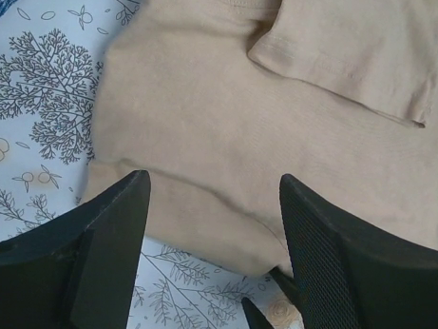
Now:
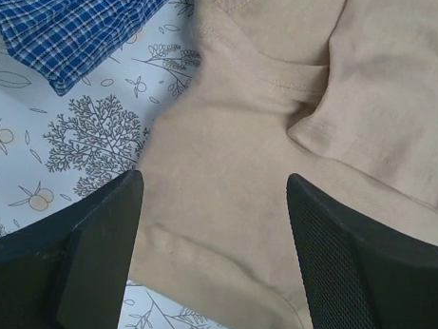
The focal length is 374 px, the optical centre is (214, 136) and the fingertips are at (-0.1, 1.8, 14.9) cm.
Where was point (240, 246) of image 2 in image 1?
[213, 175]
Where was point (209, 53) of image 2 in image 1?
out of view
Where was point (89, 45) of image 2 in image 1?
out of view
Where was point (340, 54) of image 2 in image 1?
out of view
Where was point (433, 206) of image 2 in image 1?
[400, 119]
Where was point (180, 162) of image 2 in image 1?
[140, 94]
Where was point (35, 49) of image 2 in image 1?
out of view
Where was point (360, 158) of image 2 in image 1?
[324, 75]
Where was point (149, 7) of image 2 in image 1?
out of view
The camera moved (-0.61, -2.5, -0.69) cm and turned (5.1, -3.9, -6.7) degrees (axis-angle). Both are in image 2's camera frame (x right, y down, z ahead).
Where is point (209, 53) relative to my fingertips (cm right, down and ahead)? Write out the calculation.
Same point in image 1: out of view, so can't triangulate
Depth by eye ≈ 20.5 cm
Right of the camera = (x - centre x) × depth / focal length = (209 - 214) × 20.5 / 374 = -0.3 cm
Down from the camera = (y - centre y) × depth / focal length = (53 - 136) × 20.5 / 374 = -4.5 cm
Offset = (right, down, depth) - fingertips = (-0.3, -4.5, 20.5) - (-0.1, 1.8, 14.9) = (-0.2, -6.3, 5.6) cm
Between the fingers? no
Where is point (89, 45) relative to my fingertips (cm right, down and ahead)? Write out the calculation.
Same point in image 1: out of view, so can't triangulate
Depth by eye ≈ 17.0 cm
Right of the camera = (x - centre x) × depth / focal length = (89 - 214) × 17.0 / 374 = -5.7 cm
Down from the camera = (y - centre y) × depth / focal length = (45 - 136) × 17.0 / 374 = -4.1 cm
Offset = (right, down, depth) - fingertips = (-5.7, -4.1, 17.0) - (-0.1, 1.8, 14.9) = (-5.6, -5.9, 2.1) cm
Between the fingers? no
